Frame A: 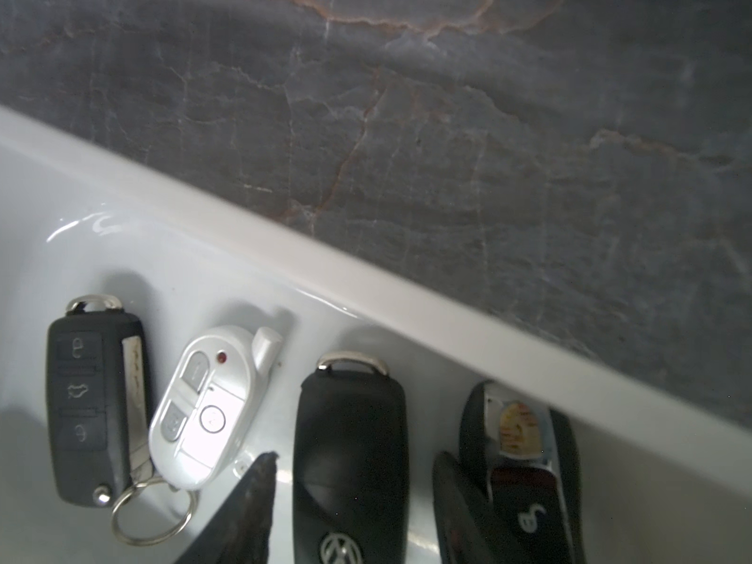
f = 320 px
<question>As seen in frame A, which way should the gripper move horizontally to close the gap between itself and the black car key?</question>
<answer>left</answer>
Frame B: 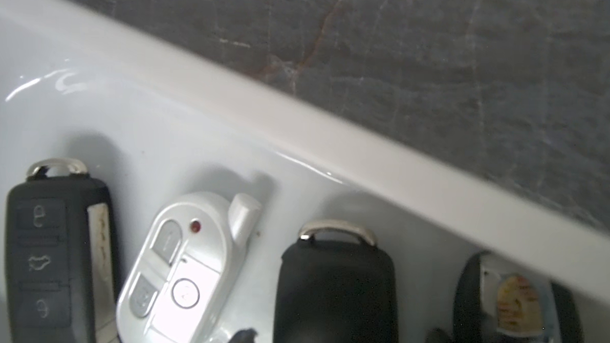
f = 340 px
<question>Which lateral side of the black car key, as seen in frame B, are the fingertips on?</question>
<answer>right</answer>
